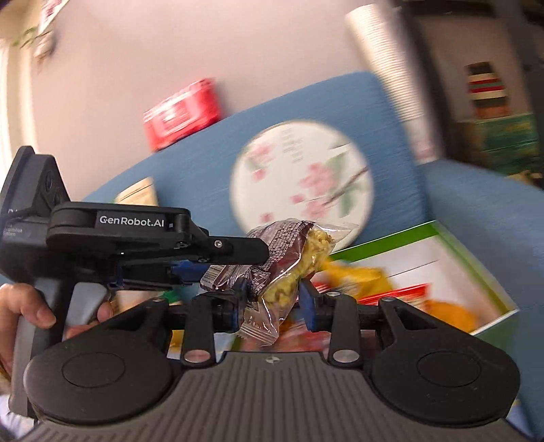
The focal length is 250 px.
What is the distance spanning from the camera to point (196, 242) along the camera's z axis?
5.29 inches

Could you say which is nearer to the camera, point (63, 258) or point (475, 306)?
point (63, 258)

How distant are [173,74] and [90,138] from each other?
12.79 inches

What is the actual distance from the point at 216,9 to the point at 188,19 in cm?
7.3

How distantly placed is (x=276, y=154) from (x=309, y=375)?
1.077 ft

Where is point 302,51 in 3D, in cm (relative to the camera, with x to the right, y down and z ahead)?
(5.4, -33.8, 41.4)

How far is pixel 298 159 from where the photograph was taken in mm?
344

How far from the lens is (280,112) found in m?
0.390

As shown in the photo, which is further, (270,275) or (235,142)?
(235,142)

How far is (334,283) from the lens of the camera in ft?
0.912

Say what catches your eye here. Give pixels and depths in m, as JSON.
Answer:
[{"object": "red tin", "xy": [184, 112], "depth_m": 0.440}, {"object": "green box", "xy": [476, 272], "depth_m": 0.191}]

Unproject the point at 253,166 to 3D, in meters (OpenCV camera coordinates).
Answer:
(-0.032, -0.083, 0.364)

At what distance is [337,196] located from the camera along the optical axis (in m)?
0.341

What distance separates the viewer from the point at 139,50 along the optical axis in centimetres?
46.0

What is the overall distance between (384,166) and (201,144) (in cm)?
31.3

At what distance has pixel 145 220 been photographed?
0.378 ft

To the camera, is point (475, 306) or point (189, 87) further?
point (189, 87)

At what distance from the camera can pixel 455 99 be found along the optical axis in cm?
35.0
